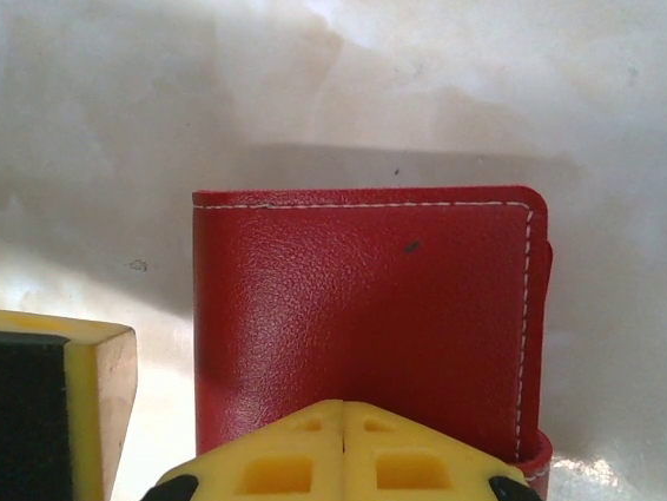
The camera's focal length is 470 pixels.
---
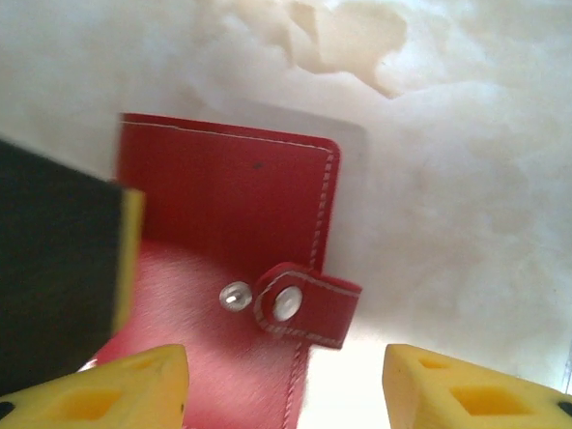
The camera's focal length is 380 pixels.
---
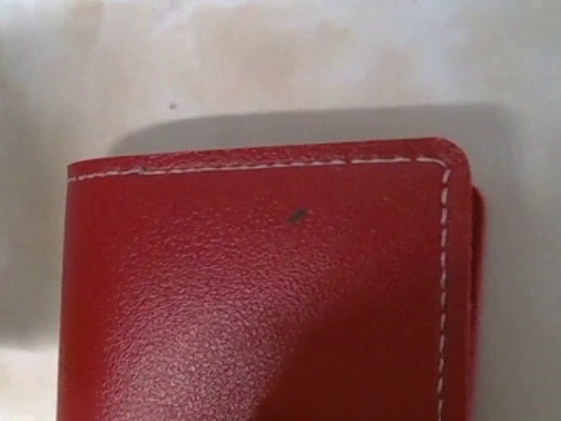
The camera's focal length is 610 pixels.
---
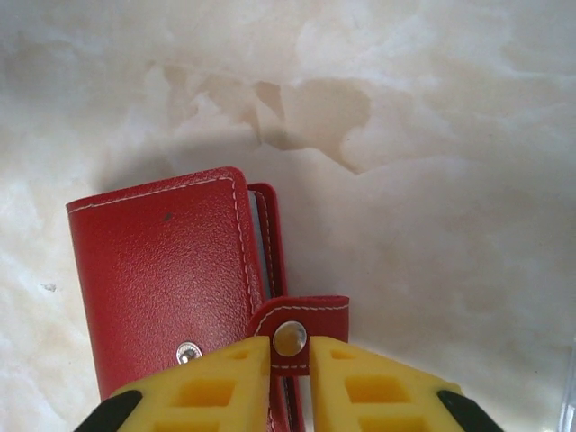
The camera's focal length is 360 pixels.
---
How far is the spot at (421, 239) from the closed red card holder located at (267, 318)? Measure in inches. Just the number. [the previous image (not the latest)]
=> 1.0
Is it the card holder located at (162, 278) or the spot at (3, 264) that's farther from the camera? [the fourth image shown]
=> spot at (3, 264)
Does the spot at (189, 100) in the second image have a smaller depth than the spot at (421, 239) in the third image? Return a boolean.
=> false
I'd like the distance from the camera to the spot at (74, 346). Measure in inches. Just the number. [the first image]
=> 2.5
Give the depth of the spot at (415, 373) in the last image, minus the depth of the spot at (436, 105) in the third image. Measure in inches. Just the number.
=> -1.3
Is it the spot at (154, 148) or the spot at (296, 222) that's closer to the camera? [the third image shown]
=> spot at (296, 222)
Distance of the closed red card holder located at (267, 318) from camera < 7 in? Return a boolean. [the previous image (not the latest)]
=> true
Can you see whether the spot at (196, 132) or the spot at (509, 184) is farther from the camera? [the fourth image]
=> spot at (196, 132)
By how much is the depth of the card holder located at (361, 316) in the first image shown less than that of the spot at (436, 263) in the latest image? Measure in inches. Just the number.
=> 0.9
